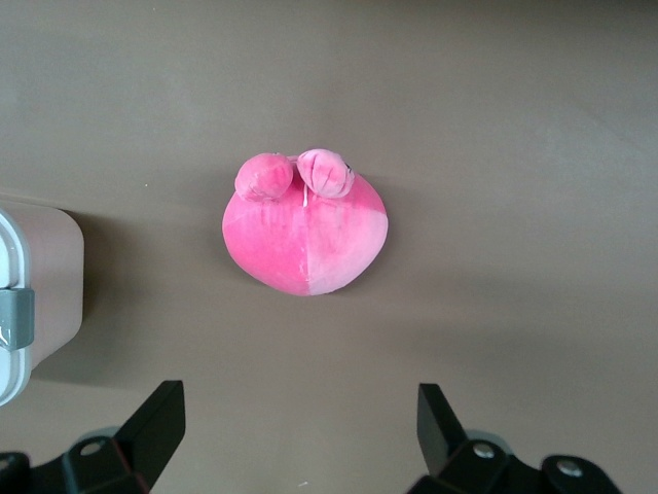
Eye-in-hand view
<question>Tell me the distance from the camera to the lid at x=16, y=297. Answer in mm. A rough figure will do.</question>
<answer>about 398 millimetres</answer>
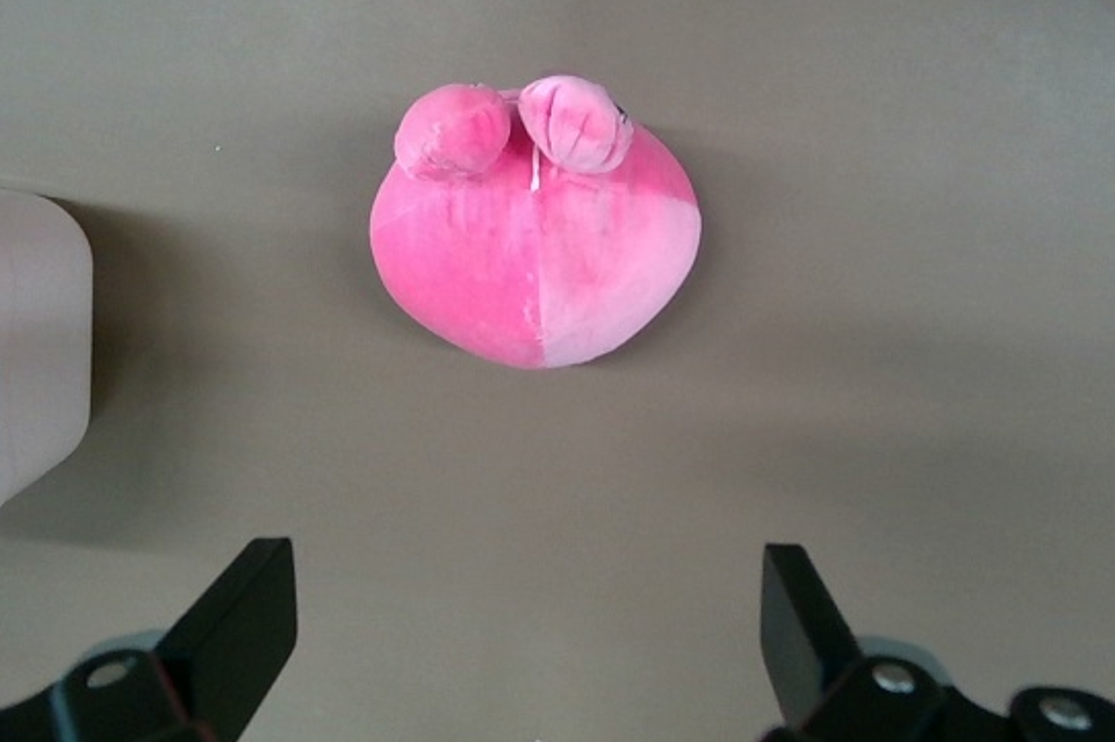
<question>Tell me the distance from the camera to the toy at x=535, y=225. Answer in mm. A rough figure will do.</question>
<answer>about 396 millimetres</answer>
